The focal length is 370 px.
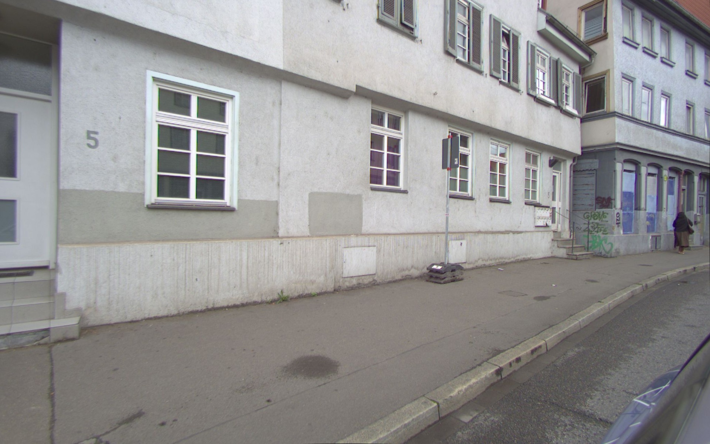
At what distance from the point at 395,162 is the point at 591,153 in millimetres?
9938

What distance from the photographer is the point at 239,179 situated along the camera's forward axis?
5494mm

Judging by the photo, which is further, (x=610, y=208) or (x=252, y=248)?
(x=610, y=208)

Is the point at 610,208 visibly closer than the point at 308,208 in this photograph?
No

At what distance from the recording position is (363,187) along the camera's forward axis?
7037mm

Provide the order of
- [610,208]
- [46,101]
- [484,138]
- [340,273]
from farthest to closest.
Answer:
[610,208]
[484,138]
[340,273]
[46,101]

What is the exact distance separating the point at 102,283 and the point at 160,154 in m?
1.70

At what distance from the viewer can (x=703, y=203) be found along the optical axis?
17340 mm

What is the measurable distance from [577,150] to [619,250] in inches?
147

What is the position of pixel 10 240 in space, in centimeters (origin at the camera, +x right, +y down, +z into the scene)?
(-425, 28, 460)

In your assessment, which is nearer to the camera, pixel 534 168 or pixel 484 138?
pixel 484 138

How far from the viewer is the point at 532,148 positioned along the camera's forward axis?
11650 mm

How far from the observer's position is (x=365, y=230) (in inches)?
278

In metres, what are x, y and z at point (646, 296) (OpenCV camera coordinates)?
(5.81, 1.48, 7.20)

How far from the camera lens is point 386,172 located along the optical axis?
7.89 m

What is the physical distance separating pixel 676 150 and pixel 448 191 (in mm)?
13102

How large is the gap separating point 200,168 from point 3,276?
98.8 inches

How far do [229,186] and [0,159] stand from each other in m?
3.46

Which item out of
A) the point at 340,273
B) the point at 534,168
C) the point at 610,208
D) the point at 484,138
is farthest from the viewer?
the point at 610,208

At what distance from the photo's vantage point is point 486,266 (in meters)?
9.51

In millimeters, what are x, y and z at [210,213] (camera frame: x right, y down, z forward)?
(-1980, -60, 5217)

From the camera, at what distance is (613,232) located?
13128 millimetres

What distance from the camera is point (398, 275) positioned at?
24.6 ft
